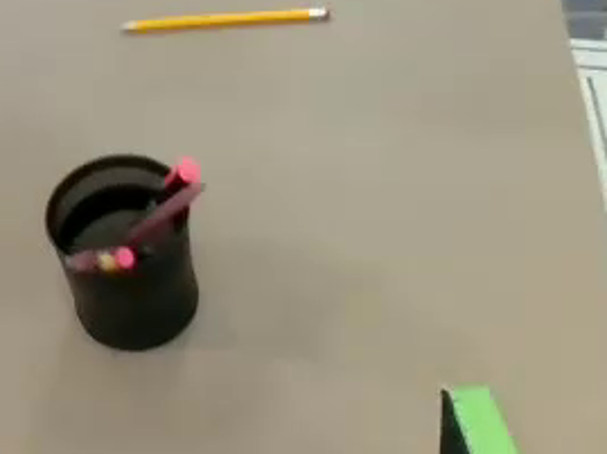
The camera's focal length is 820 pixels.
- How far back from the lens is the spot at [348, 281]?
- 554 mm
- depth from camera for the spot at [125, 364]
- 509 mm
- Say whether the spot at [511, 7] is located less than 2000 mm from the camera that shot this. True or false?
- true
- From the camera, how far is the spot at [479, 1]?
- 726 mm
